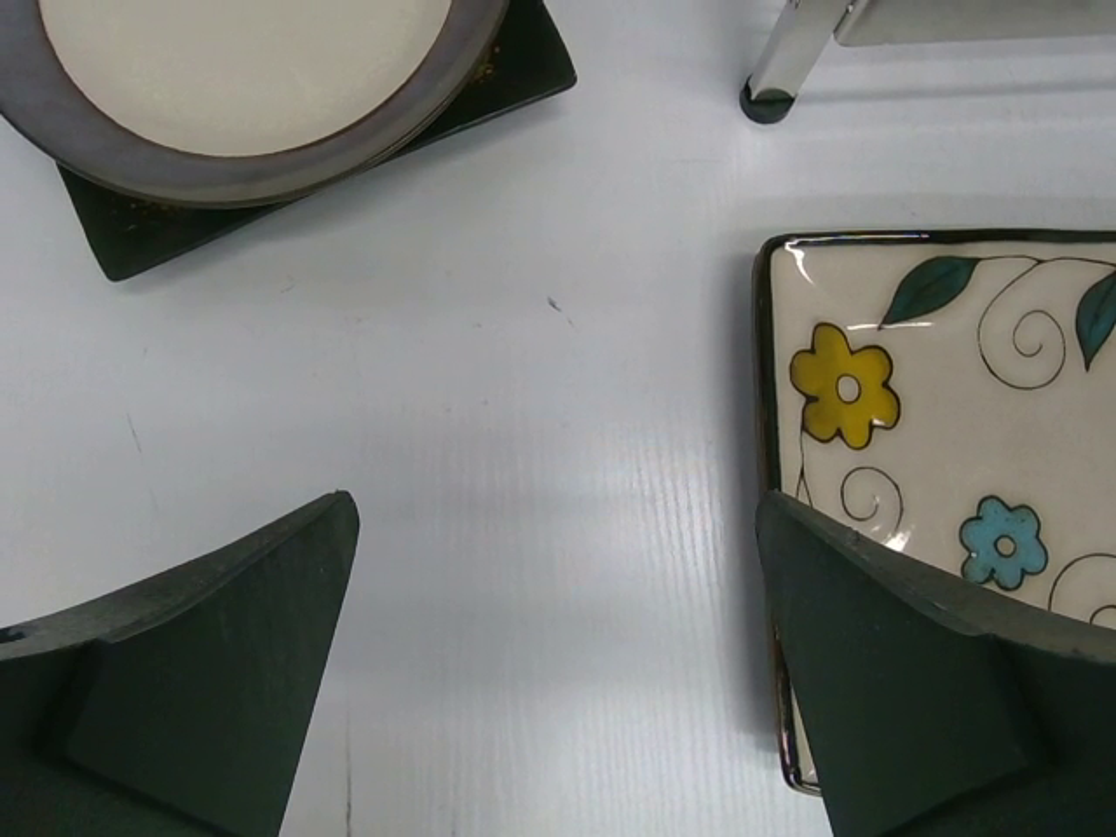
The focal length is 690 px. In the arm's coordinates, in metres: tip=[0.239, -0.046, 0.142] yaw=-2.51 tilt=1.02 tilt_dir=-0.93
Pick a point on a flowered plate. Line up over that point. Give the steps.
Flowered plate: at (939, 365)
Where the gripper would land: (560, 515)
Error right in the picture ≈ 0.151 m
Error up in the picture ≈ 0.059 m
Picture right, in the arm's axes = (cos(yaw), sin(yaw)) = (cos(-2.51), sin(-2.51)) = (-0.807, -0.590)
Picture up, in the arm's axes = (-sin(yaw), cos(yaw)) = (0.590, -0.807)
Move = error right * picture right + error up * picture up = 0.151 * (-0.807, -0.590) + 0.059 * (0.590, -0.807) = (-0.087, -0.137) m
New position = tip + move = (0.239, -0.046) + (-0.087, -0.137) = (0.152, -0.183) m
Length of the move = sqrt((-0.087)^2 + (-0.137)^2) = 0.162 m
Lined up to begin with (within 0.02 m)? 0.162 >= 0.02, so no
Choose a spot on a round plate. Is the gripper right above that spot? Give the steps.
Round plate: at (44, 103)
Where the gripper would land: (560, 515)
Error right in the picture ≈ -0.195 m
Error up in the picture ≈ 0.154 m
Picture right, in the arm's axes = (cos(yaw), sin(yaw)) = (cos(-2.51), sin(-2.51)) = (-0.807, -0.590)
Picture up, in the arm's axes = (-sin(yaw), cos(yaw)) = (0.590, -0.807)
Move = error right * picture right + error up * picture up = -0.195 * (-0.807, -0.590) + 0.154 * (0.590, -0.807) = (0.248, -0.009) m
New position = tip + move = (0.239, -0.046) + (0.248, -0.009) = (0.487, -0.055) m
Length of the move = sqrt(0.248^2 + (-0.009)^2) = 0.248 m
Lined up (within 0.02 m)? 0.248 >= 0.02, so no
